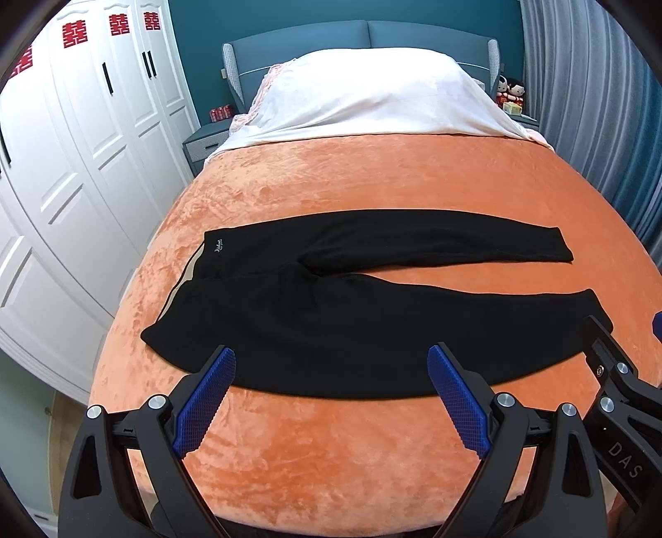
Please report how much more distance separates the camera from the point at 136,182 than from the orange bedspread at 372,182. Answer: 40.1cm farther.
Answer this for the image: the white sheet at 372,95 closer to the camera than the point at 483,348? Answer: no
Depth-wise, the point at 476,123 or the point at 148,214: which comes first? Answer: The point at 476,123 is the nearer one.
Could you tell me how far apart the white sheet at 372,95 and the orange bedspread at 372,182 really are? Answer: Roughly 53.8cm.
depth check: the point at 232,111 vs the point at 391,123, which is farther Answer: That would be the point at 232,111.
